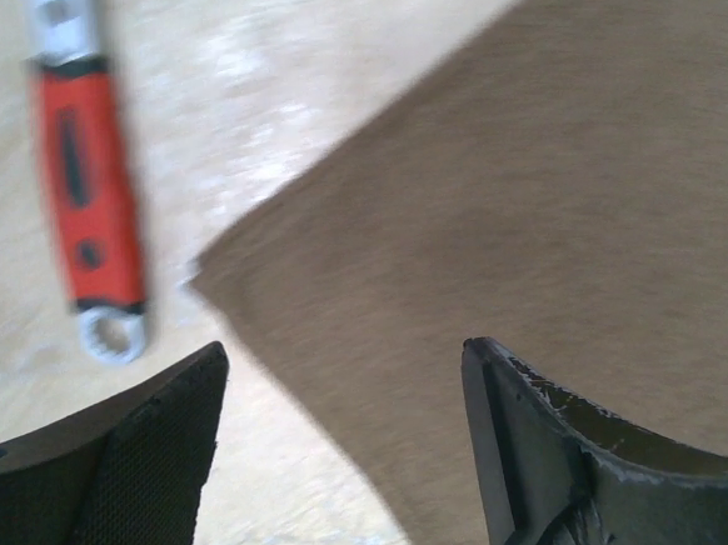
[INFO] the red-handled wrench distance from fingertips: 0.146 m
